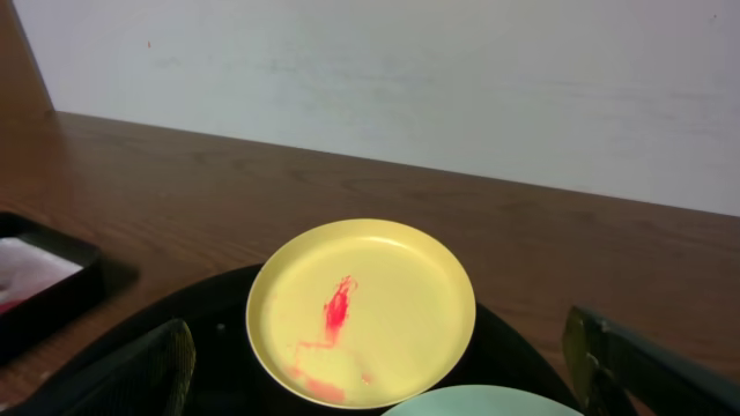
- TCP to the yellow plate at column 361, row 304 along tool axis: 0.185 m
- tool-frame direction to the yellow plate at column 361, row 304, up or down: down
